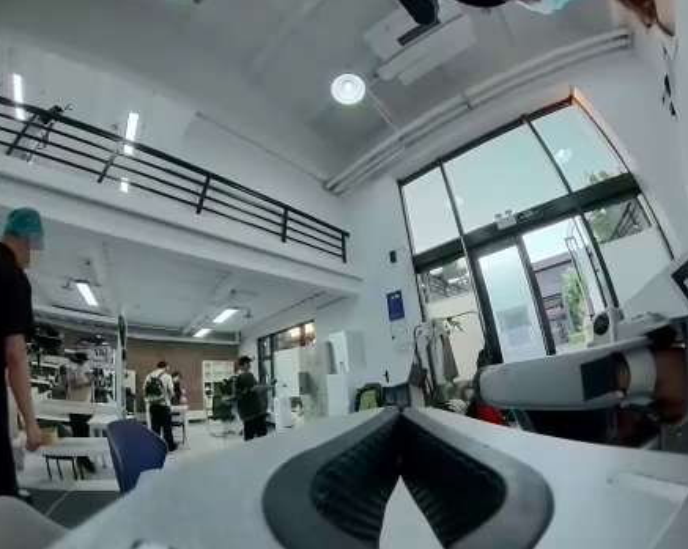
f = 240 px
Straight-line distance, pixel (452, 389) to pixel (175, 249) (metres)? It comes to 3.77 m.
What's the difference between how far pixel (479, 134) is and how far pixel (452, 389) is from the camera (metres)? Close to 0.67 m.
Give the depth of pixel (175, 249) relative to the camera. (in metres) 2.46 m.
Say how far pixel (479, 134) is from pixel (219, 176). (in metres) Roughly 4.18 m.
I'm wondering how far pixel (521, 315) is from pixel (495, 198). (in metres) Best guess: 1.80 m.
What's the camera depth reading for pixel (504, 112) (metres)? Approximately 2.93 m.
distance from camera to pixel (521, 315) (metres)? Roughly 2.46 m from the viewpoint.
